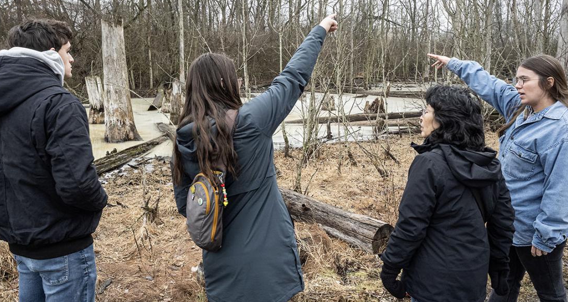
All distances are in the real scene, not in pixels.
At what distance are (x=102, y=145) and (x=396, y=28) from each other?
21.5 metres

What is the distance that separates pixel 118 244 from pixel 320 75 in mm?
4125

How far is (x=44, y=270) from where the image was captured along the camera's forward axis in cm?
204

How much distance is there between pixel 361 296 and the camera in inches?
134

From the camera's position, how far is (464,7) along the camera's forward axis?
7604mm

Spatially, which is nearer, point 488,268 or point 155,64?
point 488,268

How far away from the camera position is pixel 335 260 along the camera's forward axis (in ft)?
13.3

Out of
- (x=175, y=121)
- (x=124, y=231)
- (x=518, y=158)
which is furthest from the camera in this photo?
(x=175, y=121)

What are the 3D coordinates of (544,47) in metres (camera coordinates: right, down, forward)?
(6.87, -2.74, 11.07)

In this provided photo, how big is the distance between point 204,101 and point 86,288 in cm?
116

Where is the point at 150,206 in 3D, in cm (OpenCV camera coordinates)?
(-181, 76, 575)

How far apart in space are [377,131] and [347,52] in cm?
191

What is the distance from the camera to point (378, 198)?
6.17 metres

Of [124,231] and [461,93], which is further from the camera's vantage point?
[124,231]

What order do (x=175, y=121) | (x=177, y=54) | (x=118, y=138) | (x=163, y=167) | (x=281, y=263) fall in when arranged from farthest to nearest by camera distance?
(x=177, y=54), (x=175, y=121), (x=118, y=138), (x=163, y=167), (x=281, y=263)

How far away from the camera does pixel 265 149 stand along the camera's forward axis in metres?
1.90

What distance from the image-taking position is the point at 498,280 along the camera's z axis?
225 centimetres

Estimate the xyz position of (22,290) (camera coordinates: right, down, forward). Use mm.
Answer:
(-1328, 707, 2149)

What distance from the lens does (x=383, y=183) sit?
706cm

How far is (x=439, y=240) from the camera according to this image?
2022mm

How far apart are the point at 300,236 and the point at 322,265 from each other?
0.47 metres

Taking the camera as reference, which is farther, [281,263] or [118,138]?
[118,138]

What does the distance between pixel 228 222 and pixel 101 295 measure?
2.23 meters
